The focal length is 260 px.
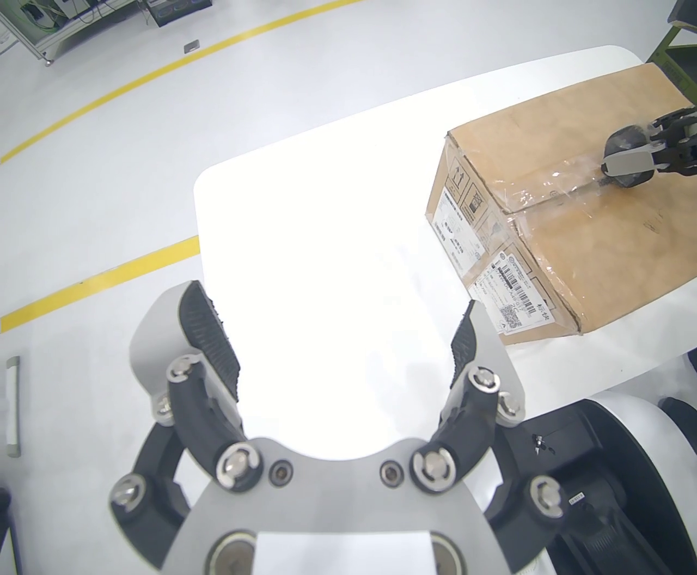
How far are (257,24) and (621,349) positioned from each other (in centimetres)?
252.7

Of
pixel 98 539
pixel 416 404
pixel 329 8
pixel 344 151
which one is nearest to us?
pixel 416 404

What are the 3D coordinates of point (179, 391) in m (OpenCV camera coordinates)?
(-0.046, 0.029, 0.073)

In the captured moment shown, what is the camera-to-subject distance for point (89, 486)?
3.169 feet

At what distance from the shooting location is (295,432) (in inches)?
14.49

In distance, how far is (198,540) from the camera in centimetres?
5.0

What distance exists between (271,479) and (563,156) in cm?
36.4

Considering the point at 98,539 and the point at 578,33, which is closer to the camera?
the point at 98,539

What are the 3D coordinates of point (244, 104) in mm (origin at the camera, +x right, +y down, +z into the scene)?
(-539, -1078, 1448)

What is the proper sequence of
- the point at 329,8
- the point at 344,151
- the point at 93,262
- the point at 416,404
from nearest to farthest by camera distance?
1. the point at 416,404
2. the point at 344,151
3. the point at 93,262
4. the point at 329,8

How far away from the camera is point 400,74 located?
1.370 metres

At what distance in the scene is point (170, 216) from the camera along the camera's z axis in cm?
129.0

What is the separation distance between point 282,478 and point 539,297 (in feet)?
0.913

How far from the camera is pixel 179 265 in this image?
1.207m

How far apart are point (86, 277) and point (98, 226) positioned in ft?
0.960

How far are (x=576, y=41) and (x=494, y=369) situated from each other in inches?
91.09

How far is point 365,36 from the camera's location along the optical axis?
1.495 meters

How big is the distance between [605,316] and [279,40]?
7.324 ft

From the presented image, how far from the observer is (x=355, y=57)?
145.1 cm

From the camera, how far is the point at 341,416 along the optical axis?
0.366 meters

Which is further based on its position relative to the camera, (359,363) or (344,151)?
(344,151)

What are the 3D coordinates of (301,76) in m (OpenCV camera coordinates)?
(-0.215, -1.251, 1.458)

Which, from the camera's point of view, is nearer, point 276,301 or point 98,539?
point 276,301
